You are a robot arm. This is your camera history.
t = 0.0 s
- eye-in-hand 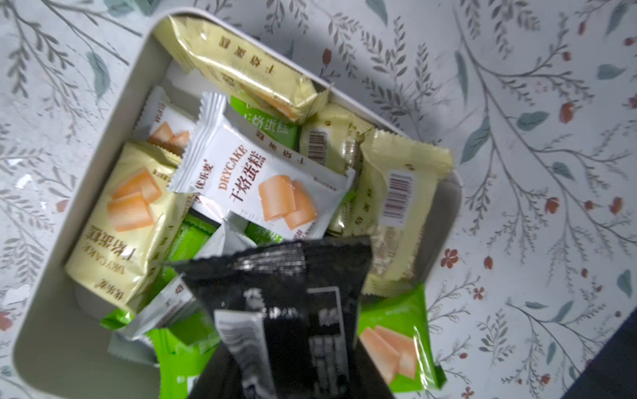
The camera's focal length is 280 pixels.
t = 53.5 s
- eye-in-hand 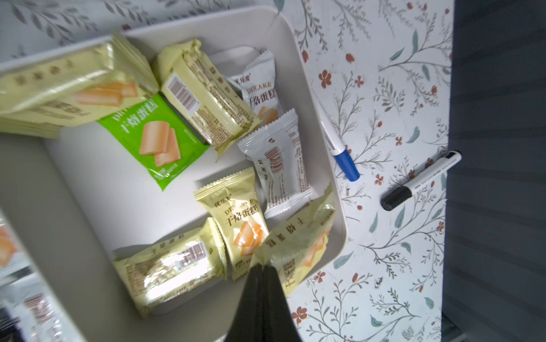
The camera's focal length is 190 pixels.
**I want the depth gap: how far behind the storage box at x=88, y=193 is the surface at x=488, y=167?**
0.135 m

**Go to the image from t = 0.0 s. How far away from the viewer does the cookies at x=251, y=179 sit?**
0.136 m

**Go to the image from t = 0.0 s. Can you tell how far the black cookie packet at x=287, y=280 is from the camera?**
0.066 m

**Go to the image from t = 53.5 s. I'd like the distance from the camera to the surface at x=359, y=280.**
0.249 m

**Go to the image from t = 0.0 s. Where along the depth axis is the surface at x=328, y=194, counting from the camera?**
0.142 m

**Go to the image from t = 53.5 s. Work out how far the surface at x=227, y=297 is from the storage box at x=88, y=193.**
0.135 m

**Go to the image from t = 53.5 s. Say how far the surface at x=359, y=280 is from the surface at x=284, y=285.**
0.211 m

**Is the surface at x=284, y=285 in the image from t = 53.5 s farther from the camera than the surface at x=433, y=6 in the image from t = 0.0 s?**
no

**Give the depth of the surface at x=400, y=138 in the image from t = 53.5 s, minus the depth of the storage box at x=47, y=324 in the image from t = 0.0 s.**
0.110 m

